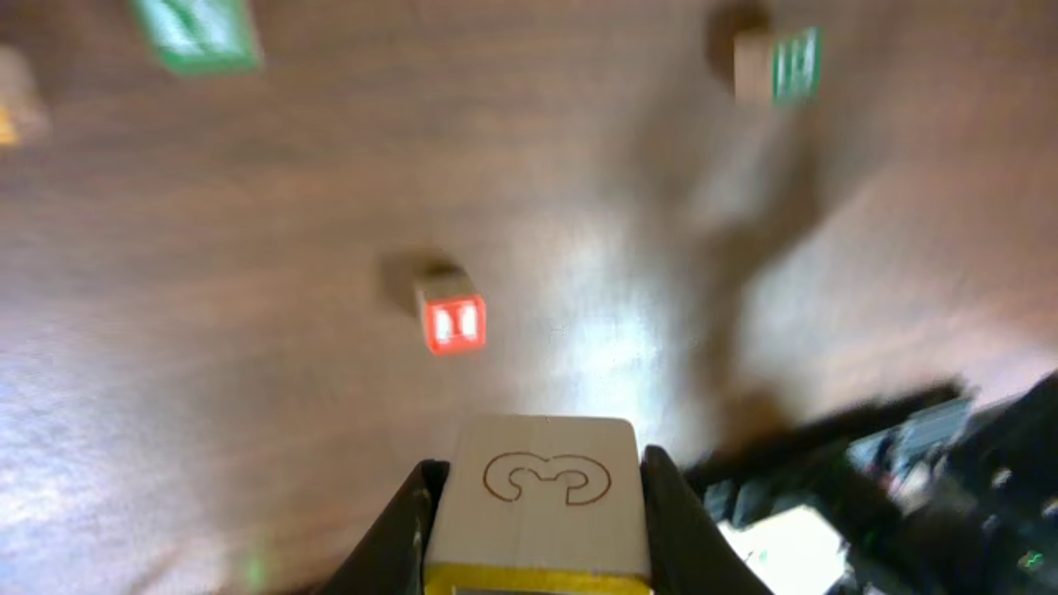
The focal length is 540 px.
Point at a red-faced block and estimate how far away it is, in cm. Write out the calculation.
Position in the image: (450, 298)
Opposite edges: (443, 270), (462, 351)
Size in the image = sqrt((462 - 443)^2 + (351 - 270)^2) = 83 px
Actual size ≈ 4.7 cm
Depth = focal length * actual size / size in the image = 540 * 4.7 / 83 = 30.6 cm
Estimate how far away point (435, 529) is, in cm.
7.4
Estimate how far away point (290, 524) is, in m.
0.35
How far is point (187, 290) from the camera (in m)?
0.26
